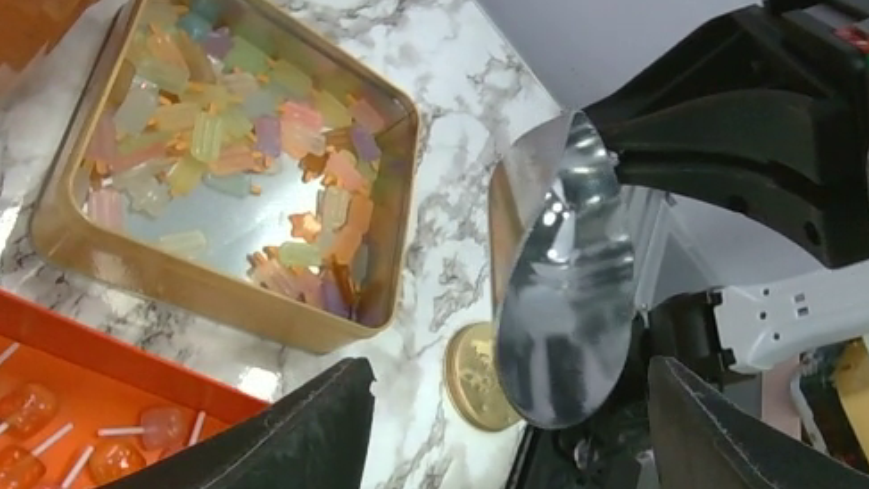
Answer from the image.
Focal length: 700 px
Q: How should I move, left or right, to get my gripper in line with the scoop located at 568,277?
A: right
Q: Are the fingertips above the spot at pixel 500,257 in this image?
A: no
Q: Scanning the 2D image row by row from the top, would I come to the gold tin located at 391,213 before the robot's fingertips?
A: yes
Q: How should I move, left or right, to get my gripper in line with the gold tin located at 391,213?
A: left
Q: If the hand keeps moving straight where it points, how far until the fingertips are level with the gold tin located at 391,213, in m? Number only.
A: 0.255
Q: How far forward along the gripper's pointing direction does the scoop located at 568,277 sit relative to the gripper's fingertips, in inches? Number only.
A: 2.2
